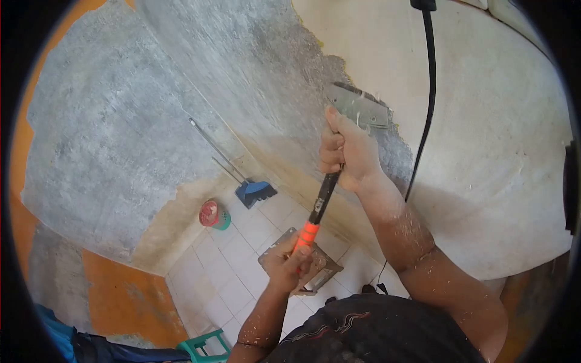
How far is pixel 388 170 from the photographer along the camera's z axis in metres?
0.315

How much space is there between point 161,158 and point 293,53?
1474mm

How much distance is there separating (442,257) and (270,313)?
332mm

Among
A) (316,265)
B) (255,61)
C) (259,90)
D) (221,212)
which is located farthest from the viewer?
(221,212)

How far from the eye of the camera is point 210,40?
13.94 inches

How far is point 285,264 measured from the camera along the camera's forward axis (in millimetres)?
277

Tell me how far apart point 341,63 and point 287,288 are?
361mm

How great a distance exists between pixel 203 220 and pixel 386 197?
1.891 meters

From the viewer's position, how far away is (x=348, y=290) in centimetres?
120.4

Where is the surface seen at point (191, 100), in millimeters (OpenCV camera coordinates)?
(-789, -671, 1163)

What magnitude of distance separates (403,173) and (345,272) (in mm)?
1210

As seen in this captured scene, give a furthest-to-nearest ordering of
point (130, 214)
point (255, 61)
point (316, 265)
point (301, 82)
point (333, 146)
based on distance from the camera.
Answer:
point (130, 214) → point (316, 265) → point (255, 61) → point (301, 82) → point (333, 146)

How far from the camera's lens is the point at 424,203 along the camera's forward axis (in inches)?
11.57

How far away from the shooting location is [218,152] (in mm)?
1595

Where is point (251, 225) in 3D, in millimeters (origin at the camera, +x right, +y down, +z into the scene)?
(-411, 373, 1758)

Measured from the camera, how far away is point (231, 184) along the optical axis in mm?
1882

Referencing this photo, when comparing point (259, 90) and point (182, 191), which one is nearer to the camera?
point (259, 90)

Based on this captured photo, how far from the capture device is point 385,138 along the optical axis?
0.259 m

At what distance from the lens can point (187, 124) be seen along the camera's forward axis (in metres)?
1.257

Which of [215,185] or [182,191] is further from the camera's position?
[215,185]

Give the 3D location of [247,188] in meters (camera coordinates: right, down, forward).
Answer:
(-0.465, 0.014, 1.839)

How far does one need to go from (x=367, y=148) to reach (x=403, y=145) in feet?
0.265

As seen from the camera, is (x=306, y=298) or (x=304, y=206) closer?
(x=306, y=298)
